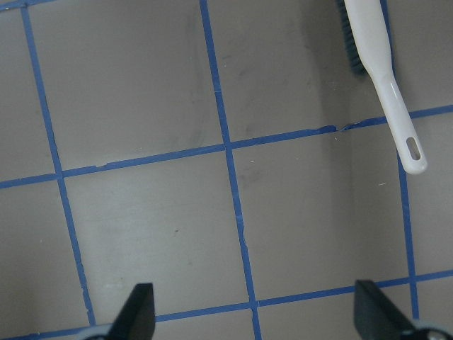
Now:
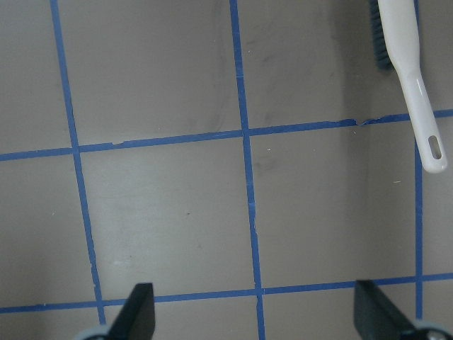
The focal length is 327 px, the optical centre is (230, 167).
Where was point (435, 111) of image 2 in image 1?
[412, 112]
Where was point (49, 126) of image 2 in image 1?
[31, 153]
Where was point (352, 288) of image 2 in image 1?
[348, 293]
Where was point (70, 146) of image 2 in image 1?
[53, 171]
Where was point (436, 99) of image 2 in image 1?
[412, 100]
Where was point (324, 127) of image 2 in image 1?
[305, 135]
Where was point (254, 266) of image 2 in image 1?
[247, 279]
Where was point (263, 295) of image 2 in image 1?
[258, 308]
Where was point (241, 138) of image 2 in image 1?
[223, 152]
